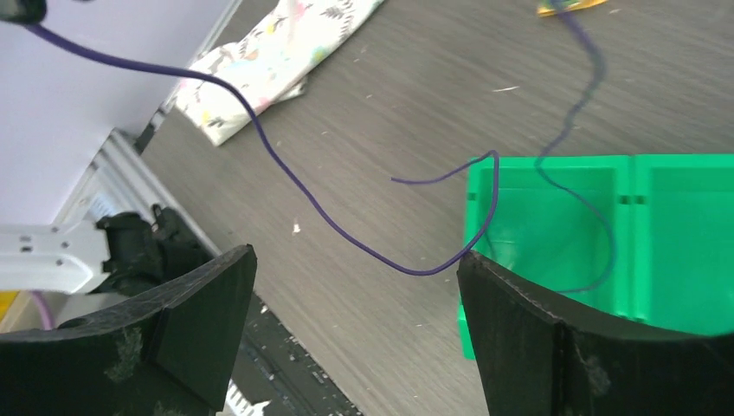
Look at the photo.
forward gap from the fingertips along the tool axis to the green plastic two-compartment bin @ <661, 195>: 6 inches
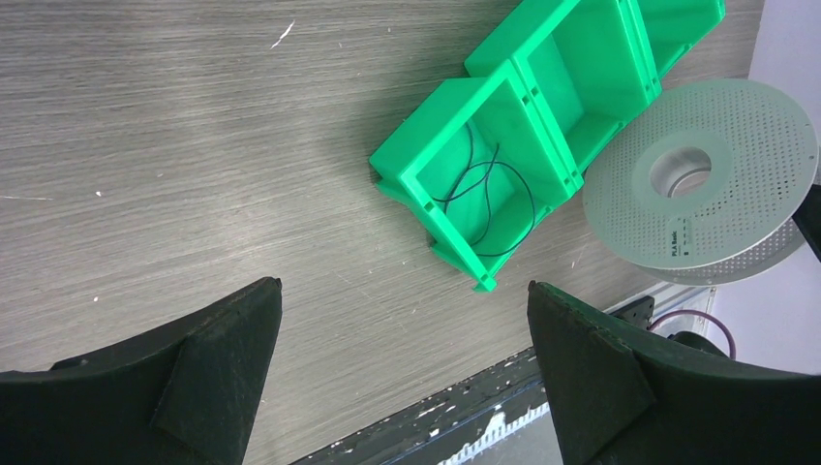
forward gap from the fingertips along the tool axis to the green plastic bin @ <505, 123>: 8 inches
